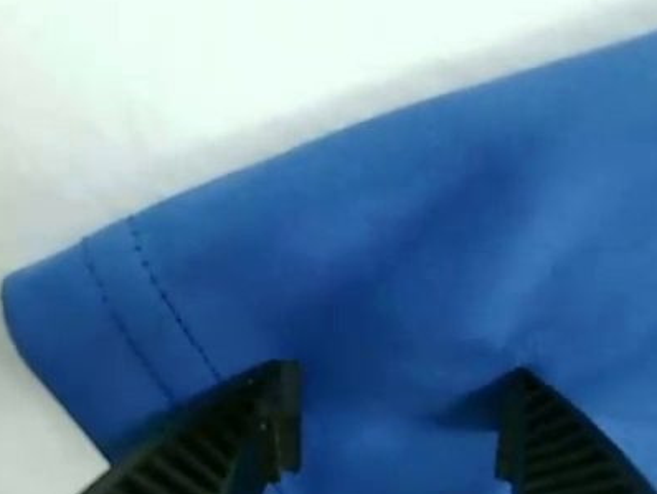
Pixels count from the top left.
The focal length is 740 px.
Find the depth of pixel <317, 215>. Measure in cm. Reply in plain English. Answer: Roughly 11.5 cm from the viewpoint.
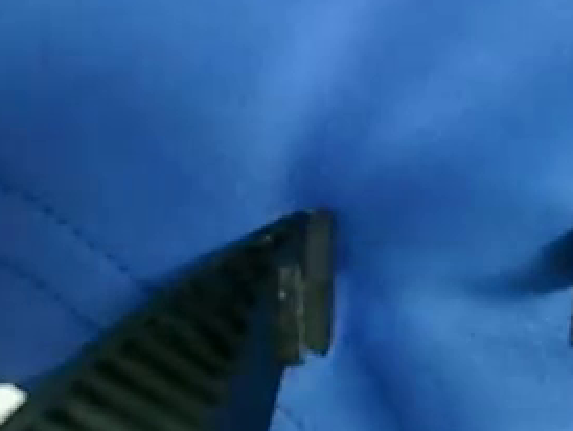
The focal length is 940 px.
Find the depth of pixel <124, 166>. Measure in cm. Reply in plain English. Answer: Roughly 12.5 cm from the viewpoint.
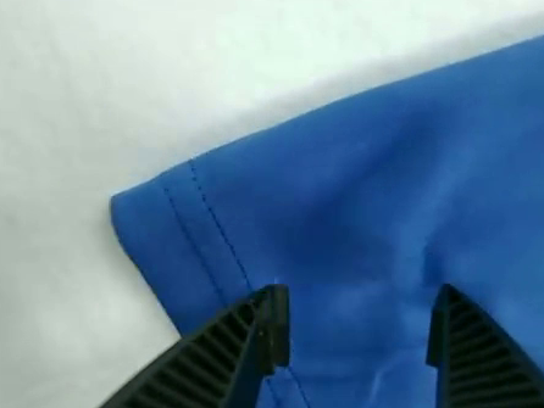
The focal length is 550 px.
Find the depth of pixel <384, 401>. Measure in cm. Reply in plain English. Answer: Roughly 15.6 cm from the viewpoint.
